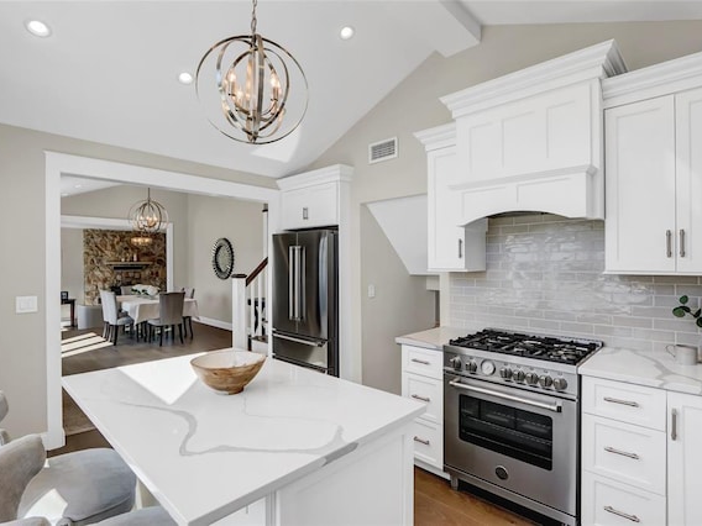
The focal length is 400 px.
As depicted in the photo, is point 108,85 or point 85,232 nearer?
point 108,85

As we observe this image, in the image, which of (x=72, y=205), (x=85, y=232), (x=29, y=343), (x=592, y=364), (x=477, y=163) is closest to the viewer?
(x=592, y=364)

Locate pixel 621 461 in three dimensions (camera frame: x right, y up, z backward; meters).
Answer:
(1.37, -1.01, -1.98)

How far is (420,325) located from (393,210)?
1395 mm

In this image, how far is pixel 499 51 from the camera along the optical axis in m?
3.02

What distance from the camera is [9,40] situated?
8.52 ft

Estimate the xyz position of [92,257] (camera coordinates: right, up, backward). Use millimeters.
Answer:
(-6566, 142, -10516)

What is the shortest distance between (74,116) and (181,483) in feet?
10.6

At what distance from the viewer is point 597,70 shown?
2.17m

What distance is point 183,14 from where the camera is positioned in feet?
8.87

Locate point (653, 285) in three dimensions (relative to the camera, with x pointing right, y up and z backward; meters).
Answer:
(1.85, -0.14, -2.38)

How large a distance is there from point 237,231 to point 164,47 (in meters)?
5.88

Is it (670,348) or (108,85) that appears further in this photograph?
(108,85)

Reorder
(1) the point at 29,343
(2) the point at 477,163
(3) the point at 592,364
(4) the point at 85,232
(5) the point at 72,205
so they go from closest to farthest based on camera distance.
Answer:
(3) the point at 592,364 < (2) the point at 477,163 < (1) the point at 29,343 < (5) the point at 72,205 < (4) the point at 85,232

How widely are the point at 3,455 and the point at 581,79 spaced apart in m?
2.99

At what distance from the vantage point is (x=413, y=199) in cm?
366

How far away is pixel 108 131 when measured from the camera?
3.42m

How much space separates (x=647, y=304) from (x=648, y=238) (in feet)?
1.74

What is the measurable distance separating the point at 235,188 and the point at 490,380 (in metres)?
3.19

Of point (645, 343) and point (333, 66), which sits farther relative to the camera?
point (333, 66)

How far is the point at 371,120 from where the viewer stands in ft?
12.8

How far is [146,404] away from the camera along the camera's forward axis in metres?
1.63

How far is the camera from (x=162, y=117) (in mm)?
3451
